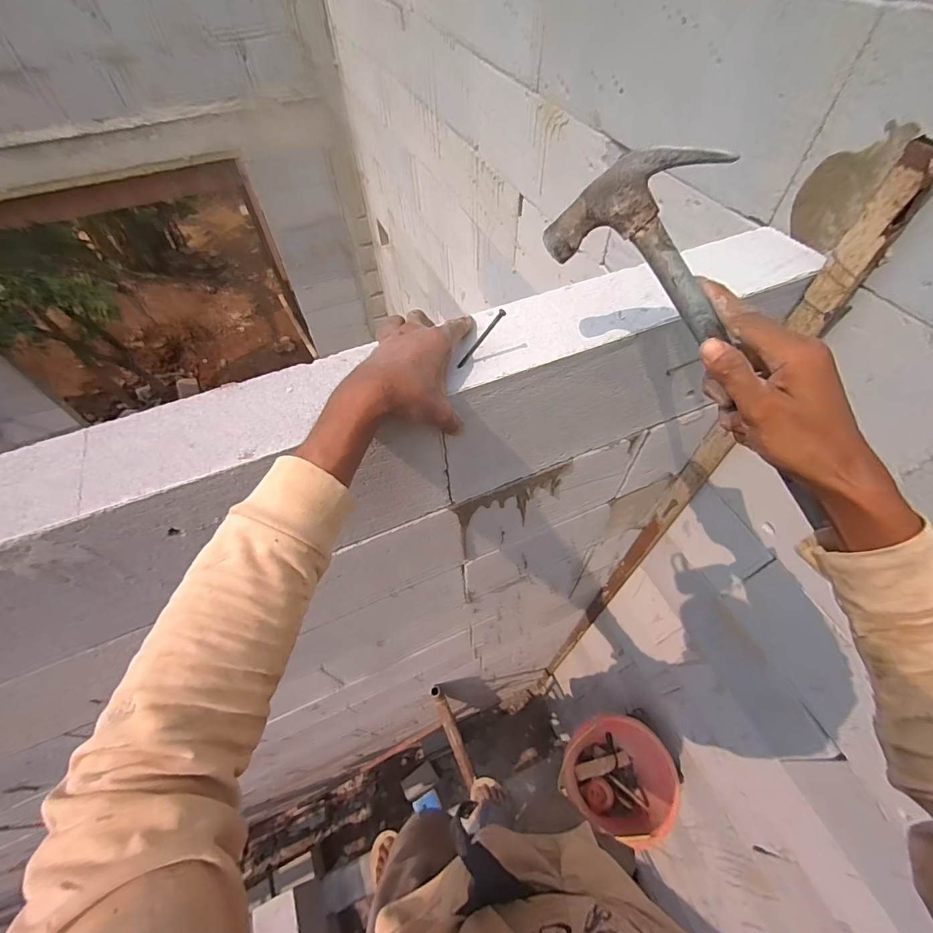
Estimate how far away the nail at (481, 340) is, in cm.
39.1
